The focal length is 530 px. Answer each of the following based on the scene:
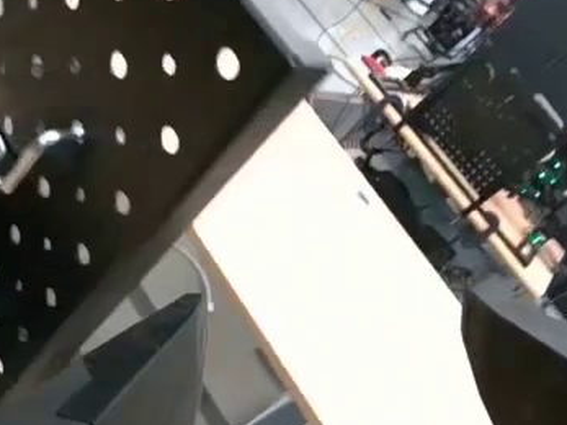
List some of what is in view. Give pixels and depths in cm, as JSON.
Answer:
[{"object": "peach tabletop", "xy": [327, 316], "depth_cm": 104.8}]

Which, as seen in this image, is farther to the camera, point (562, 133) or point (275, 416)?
point (562, 133)

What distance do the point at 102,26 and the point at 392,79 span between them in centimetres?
244.3

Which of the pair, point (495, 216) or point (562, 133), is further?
point (495, 216)

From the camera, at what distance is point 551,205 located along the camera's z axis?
2.371m

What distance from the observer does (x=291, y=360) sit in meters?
0.895

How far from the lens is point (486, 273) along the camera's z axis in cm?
234.3

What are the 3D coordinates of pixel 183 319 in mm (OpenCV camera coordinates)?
(-17, 18, 88)

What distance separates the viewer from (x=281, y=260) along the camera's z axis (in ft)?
3.489

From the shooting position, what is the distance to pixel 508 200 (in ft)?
7.898

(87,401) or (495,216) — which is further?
(495,216)

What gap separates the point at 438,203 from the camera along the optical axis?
231.2 centimetres

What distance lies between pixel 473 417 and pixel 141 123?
1237 millimetres

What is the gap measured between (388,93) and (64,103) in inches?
87.20

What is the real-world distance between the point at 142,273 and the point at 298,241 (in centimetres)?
98.9

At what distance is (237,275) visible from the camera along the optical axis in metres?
0.943

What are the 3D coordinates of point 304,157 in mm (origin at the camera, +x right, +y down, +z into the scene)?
(57, -148, 1432)

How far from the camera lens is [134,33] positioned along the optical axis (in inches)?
5.19
